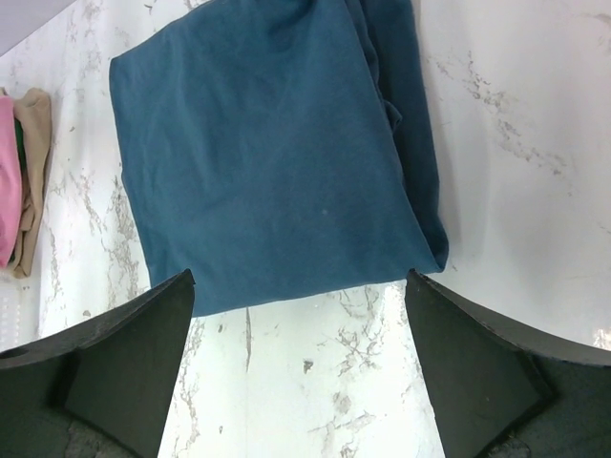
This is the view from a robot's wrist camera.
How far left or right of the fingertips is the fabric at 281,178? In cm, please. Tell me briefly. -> About 1.0 centimetres to the left.
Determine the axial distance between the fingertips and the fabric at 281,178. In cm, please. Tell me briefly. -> 8.1 centimetres in the pointing direction.
